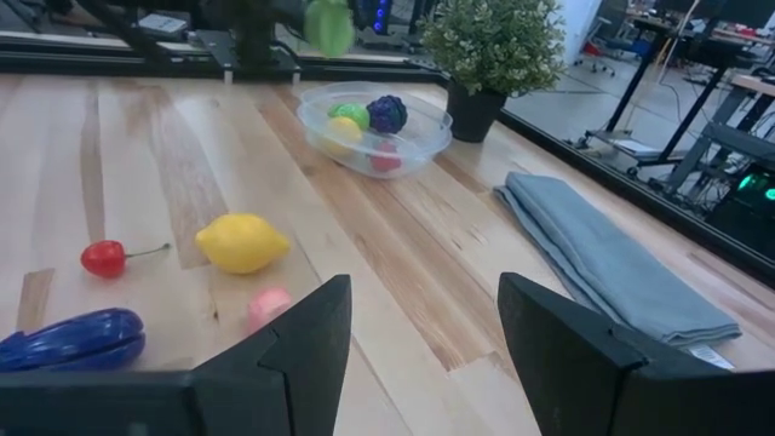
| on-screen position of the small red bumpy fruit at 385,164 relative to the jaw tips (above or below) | Above. |
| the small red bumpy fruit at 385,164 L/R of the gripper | Left. |
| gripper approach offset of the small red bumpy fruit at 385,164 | 12.7 inches. |
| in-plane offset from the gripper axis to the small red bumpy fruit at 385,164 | Left 0.6 inches, down 1.4 inches. |
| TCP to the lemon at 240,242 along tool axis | 5.8 inches. |
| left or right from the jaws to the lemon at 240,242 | Left. |
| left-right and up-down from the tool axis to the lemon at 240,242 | Left 4.4 inches, down 2.0 inches. |
